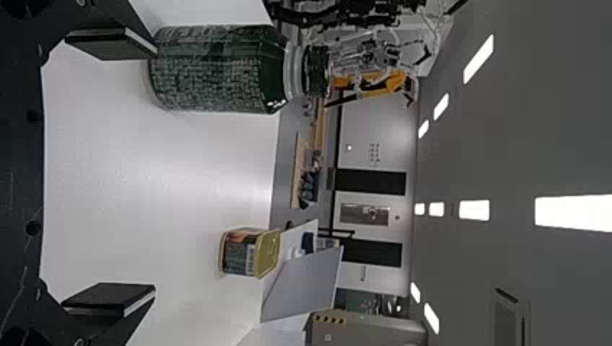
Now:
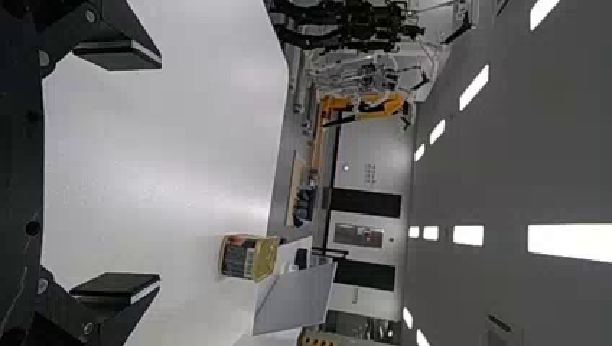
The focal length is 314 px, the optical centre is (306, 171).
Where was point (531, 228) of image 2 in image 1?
[539, 201]
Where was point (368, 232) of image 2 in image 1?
[374, 211]
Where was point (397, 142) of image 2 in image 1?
[400, 118]
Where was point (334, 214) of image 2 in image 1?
[339, 194]
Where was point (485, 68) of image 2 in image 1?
[490, 38]
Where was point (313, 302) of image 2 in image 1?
[320, 287]
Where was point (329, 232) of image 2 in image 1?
[335, 213]
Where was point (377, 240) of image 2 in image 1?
[383, 218]
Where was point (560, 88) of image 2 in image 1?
[569, 56]
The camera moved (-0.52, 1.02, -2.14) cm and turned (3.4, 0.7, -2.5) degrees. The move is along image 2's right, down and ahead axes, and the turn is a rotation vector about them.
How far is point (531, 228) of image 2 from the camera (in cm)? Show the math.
In image 1: (539, 201)
Lens distortion: small
Corrected for the turn = (539, 201) rotated by (-3.4, -0.7, 2.5) degrees = (533, 230)
Disparity in x = 533 − 531 = 2 px, too small to triangulate
Depth by eye ≈ 310.5 cm
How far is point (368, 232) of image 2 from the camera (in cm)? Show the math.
In image 1: (374, 211)
Lens distortion: small
Corrected for the turn = (374, 211) rotated by (-3.4, -0.7, 2.5) degrees = (368, 233)
Disparity in y = 233 − 232 = 1 px, too small to triangulate
Depth by eye ≈ 976.2 cm
